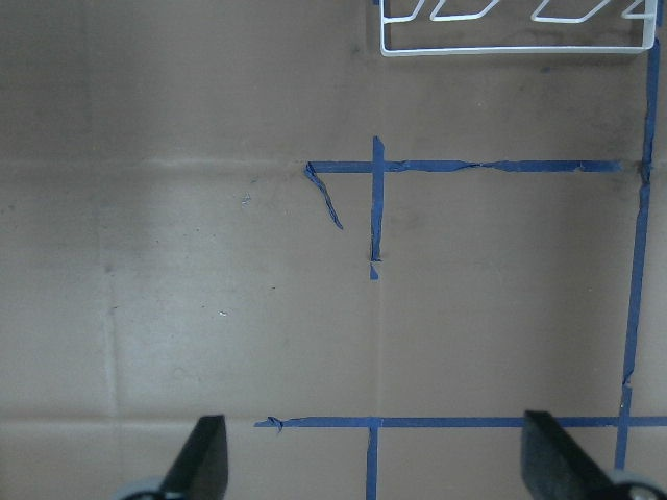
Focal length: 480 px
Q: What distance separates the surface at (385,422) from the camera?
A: roughly 46.0 cm
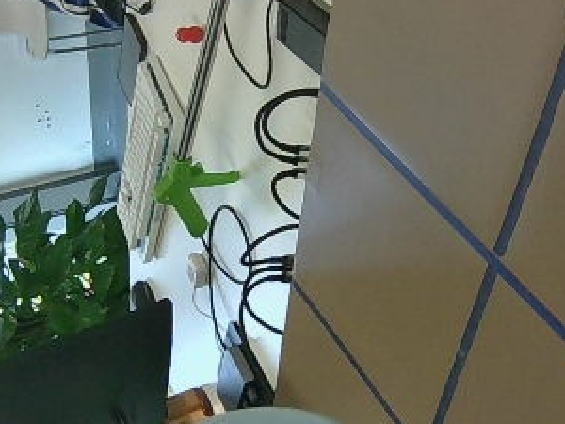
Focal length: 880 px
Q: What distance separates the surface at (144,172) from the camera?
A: roughly 142.6 cm
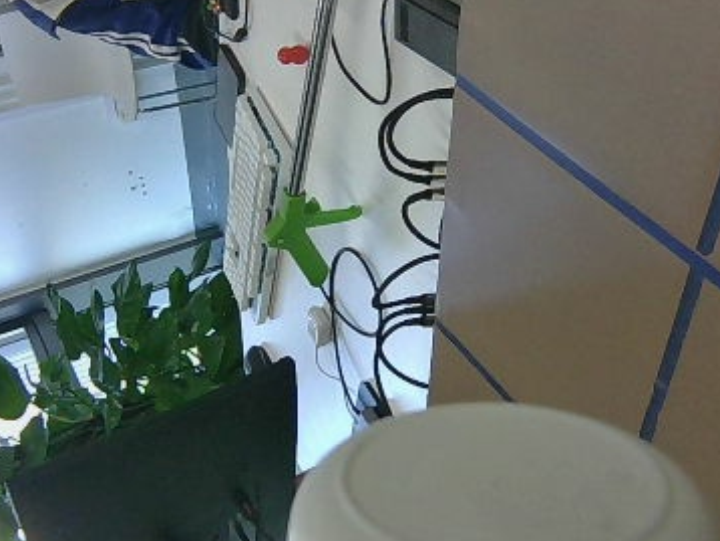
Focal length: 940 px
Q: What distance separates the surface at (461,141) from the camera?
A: roughly 69.4 cm
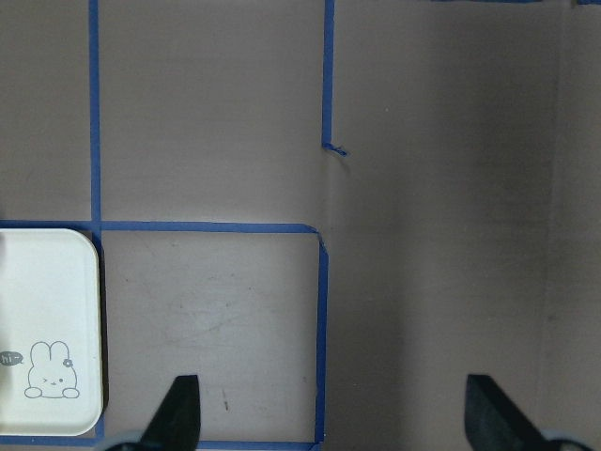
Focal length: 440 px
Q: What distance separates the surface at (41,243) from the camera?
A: roughly 45.7 cm
